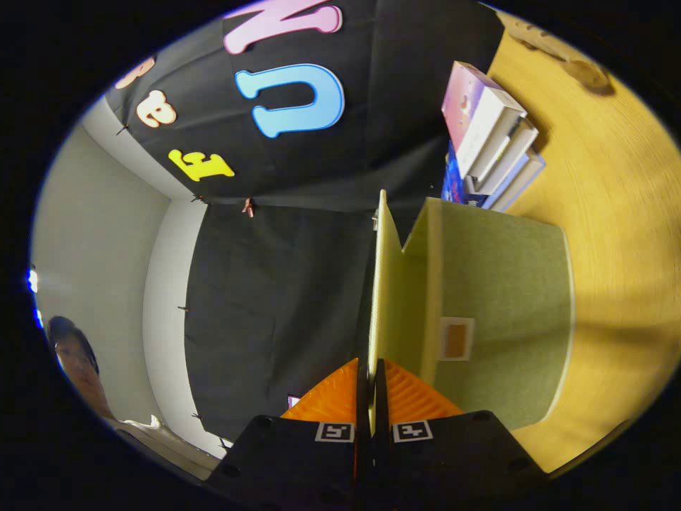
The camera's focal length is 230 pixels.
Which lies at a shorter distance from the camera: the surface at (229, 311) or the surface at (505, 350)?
the surface at (505, 350)
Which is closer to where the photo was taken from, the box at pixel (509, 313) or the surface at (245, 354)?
the box at pixel (509, 313)
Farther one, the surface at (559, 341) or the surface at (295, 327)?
the surface at (295, 327)
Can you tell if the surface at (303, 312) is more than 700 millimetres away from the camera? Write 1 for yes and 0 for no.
1
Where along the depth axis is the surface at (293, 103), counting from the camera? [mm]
about 537 millimetres
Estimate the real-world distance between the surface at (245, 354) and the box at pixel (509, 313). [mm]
about 1257 millimetres
